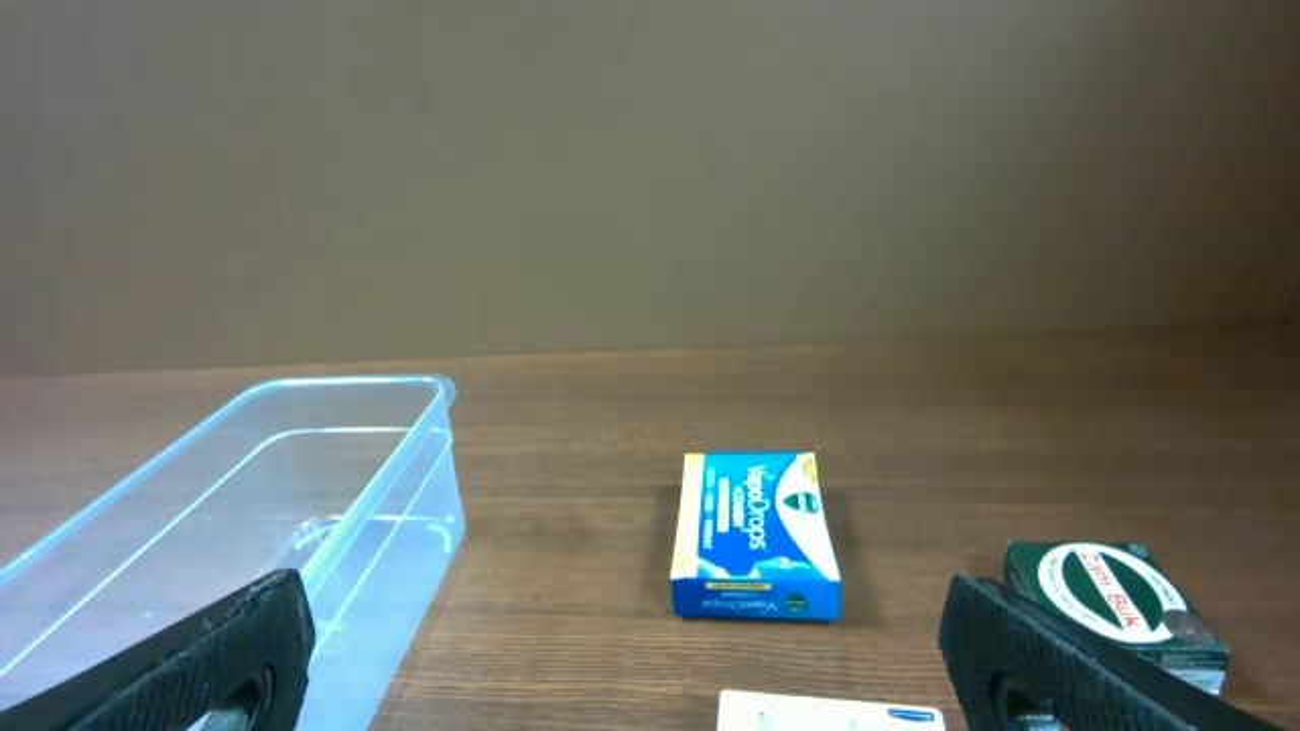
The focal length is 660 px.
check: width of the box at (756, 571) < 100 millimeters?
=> Yep.
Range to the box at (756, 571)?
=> Approximately 318 millimeters.
